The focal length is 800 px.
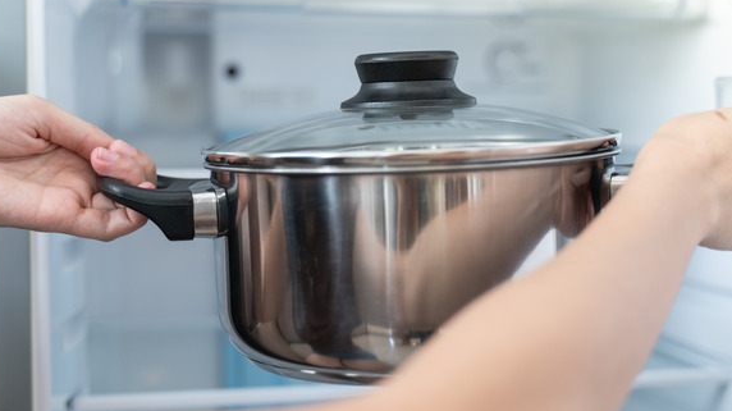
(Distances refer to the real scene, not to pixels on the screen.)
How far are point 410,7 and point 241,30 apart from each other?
34cm

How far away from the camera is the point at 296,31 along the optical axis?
4.28ft

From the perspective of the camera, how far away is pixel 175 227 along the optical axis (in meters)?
0.52

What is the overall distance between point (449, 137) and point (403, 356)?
0.13 metres

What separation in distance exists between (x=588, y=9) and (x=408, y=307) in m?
0.76

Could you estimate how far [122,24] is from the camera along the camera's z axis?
1.25 metres

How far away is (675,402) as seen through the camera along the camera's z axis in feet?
3.77

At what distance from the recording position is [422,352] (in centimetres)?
33

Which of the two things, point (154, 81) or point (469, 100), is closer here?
point (469, 100)

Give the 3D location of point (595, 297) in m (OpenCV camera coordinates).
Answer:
(0.10, 0.04, 0.33)

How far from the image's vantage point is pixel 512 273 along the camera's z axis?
46 cm

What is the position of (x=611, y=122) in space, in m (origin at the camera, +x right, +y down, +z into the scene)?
(0.40, -0.14, 1.29)

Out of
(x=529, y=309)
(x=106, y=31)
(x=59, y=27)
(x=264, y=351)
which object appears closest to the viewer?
(x=529, y=309)

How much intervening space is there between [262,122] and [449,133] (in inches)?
34.6

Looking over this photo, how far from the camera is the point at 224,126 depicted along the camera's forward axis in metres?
1.30

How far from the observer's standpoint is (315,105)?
132cm

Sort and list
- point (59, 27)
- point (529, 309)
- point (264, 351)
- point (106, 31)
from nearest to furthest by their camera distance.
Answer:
point (529, 309)
point (264, 351)
point (59, 27)
point (106, 31)

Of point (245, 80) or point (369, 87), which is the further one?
point (245, 80)

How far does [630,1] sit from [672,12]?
0.06 metres

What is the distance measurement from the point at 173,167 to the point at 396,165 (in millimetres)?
836

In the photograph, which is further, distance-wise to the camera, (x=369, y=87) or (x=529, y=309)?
(x=369, y=87)

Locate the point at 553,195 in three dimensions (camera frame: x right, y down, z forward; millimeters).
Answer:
(112, -6, 472)

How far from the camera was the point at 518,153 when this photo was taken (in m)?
0.45
